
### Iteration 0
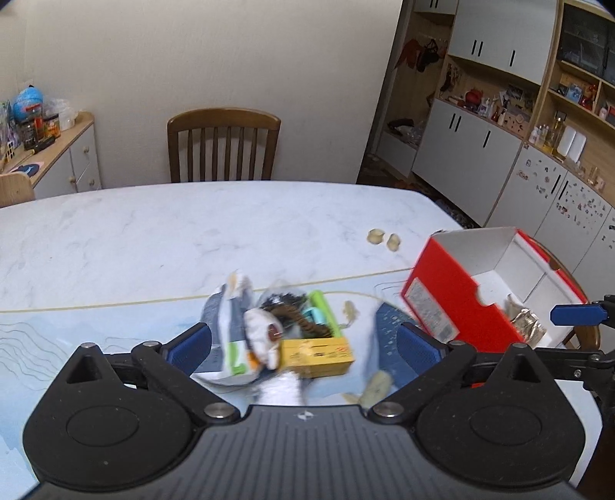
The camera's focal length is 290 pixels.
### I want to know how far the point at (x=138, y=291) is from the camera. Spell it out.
thirty-two centimetres

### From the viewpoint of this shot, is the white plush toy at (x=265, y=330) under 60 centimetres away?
yes

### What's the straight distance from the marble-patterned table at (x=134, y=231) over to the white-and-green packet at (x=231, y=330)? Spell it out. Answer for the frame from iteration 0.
twenty-eight centimetres

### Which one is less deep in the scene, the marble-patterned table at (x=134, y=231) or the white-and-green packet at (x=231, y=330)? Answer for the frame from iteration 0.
the white-and-green packet


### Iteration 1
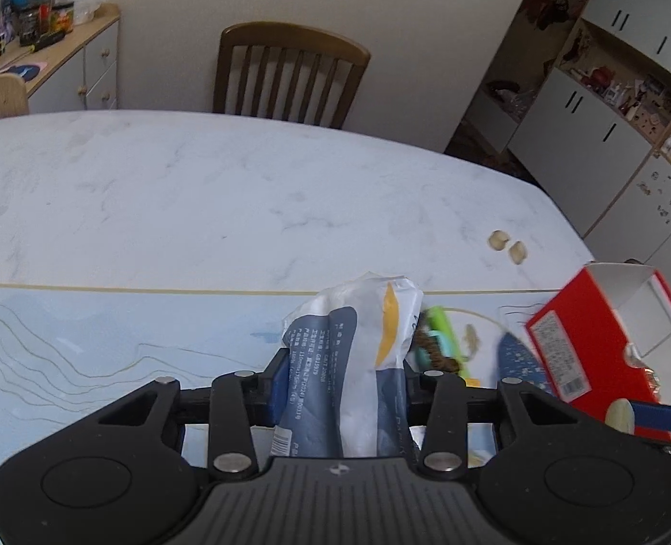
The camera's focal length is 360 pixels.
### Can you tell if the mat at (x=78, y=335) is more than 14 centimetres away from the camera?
yes

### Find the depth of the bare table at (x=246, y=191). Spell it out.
thirty-eight centimetres

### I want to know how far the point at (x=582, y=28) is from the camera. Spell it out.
one hundred sixty-three centimetres

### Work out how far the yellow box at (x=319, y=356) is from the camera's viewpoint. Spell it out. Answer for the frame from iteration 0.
twenty-seven centimetres


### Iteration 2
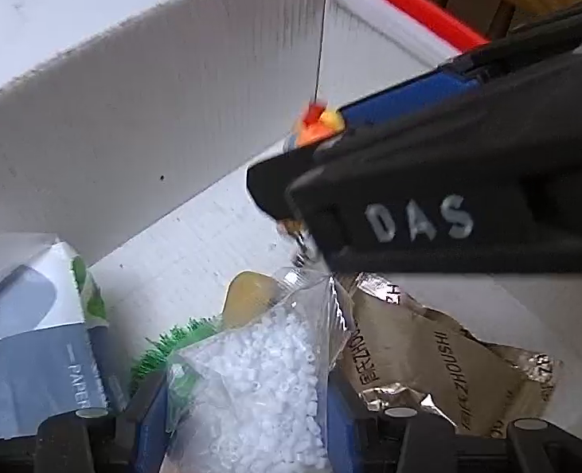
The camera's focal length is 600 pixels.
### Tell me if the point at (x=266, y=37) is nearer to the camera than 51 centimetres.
yes

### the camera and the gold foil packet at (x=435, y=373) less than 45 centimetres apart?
yes


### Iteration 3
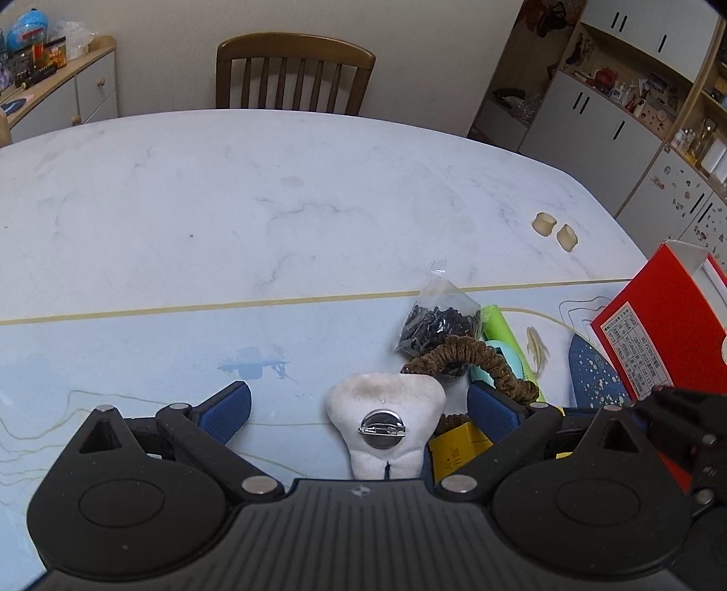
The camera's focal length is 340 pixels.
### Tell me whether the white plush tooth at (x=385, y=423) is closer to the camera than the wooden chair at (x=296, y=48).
yes

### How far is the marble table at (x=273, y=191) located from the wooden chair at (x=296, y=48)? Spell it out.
seventy-eight centimetres

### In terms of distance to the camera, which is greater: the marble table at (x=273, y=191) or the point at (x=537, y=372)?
the marble table at (x=273, y=191)

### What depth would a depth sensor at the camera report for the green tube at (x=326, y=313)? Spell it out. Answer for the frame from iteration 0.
thirty-four centimetres

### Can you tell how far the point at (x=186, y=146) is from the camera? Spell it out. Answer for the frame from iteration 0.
one hundred two centimetres

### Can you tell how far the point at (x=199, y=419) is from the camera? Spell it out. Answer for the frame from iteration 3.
ten centimetres

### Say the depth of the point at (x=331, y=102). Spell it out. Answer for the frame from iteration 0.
one hundred eighteen centimetres

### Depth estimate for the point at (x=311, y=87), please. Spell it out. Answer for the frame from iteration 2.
twenty-nine centimetres

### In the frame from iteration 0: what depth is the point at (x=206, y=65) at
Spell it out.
eighty-eight centimetres

